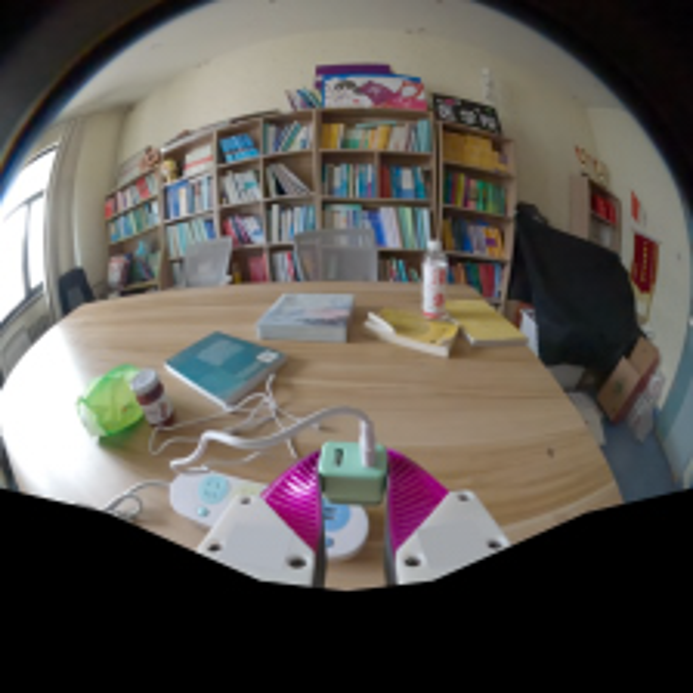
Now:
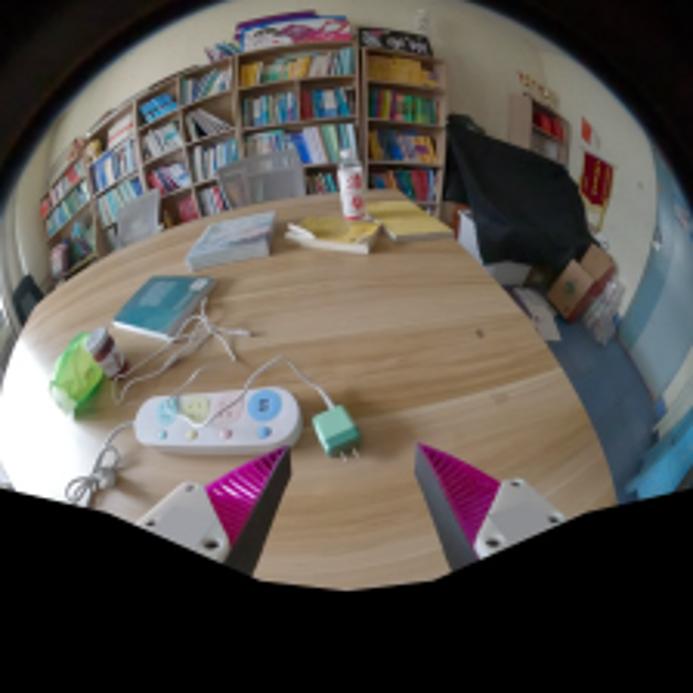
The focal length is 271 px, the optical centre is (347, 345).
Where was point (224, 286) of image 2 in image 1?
[294, 365]
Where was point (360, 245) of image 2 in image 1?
[440, 348]
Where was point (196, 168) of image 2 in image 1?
[272, 227]
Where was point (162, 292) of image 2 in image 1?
[225, 353]
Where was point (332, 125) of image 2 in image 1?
[408, 207]
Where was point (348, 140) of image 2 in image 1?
[422, 226]
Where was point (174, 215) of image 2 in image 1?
[244, 270]
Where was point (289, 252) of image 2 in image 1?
[366, 342]
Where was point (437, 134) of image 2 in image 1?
[506, 226]
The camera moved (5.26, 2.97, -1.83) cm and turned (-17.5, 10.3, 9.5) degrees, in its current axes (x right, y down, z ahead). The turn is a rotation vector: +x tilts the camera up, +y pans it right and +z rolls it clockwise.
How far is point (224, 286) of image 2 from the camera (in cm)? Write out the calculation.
Same point in image 1: (294, 365)
Lens distortion: too large to triangulate
Depth by eye ≈ 51.0 cm
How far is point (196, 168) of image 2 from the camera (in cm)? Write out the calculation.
Same point in image 1: (272, 227)
Lens distortion: too large to triangulate
Depth by eye ≈ 135.3 cm
